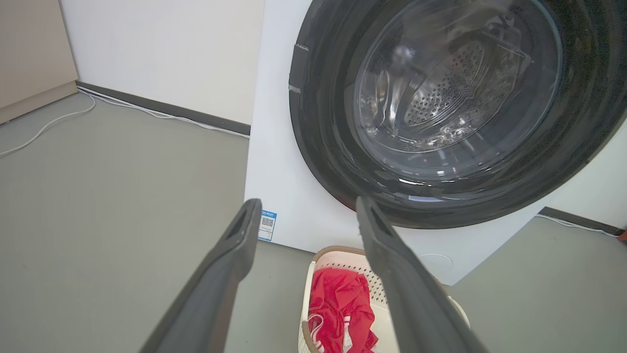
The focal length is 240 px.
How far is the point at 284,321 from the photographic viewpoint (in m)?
0.506

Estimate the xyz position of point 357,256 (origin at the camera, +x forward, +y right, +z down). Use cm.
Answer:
(52.5, 10.0, 19.6)

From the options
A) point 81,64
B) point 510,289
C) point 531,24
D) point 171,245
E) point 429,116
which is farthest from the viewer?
point 81,64

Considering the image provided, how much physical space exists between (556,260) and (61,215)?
157.6 cm

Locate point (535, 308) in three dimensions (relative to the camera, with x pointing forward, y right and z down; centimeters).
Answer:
(68.7, 67.6, 42.9)

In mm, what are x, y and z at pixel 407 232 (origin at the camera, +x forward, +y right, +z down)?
(549, 218, 150)

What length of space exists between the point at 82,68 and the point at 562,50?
134.2 cm

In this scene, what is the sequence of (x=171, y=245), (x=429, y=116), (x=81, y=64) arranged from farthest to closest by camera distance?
(x=81, y=64) > (x=171, y=245) > (x=429, y=116)

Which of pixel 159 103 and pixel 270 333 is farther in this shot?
pixel 159 103

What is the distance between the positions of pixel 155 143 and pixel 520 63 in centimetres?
98.1

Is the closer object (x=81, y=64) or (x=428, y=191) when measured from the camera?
(x=428, y=191)

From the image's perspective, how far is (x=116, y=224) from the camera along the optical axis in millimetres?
578

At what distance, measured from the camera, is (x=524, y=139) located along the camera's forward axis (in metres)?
0.388

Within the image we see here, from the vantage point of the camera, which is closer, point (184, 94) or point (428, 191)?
point (428, 191)

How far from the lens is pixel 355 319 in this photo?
1.541 ft

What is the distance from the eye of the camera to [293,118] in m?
0.406

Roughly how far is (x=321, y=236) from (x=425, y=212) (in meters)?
0.252

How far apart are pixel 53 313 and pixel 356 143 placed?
645mm

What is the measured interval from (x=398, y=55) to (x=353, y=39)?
8.3 centimetres

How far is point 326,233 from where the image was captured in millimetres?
586

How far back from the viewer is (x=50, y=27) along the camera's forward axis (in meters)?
0.695

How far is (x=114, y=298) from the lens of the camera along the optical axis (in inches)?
18.13

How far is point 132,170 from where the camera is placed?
0.712 metres
